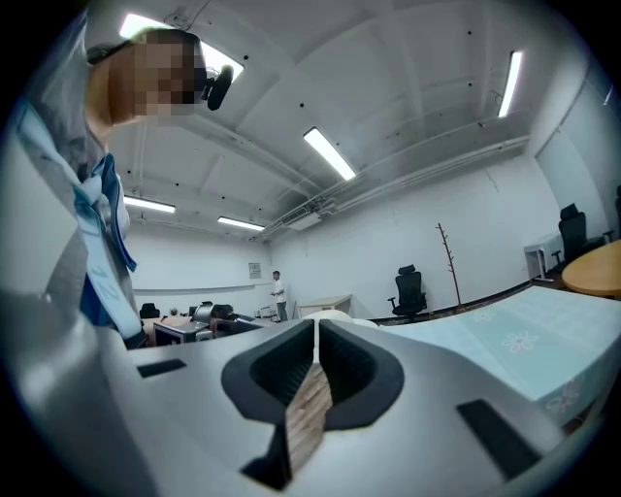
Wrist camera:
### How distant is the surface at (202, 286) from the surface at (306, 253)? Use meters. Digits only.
2.9

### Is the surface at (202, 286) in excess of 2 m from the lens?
Yep.

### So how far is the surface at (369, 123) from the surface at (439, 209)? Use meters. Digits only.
2.0

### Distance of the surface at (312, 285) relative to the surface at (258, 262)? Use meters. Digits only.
2.0

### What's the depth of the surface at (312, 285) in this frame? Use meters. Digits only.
3.9

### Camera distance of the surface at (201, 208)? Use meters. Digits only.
2.9

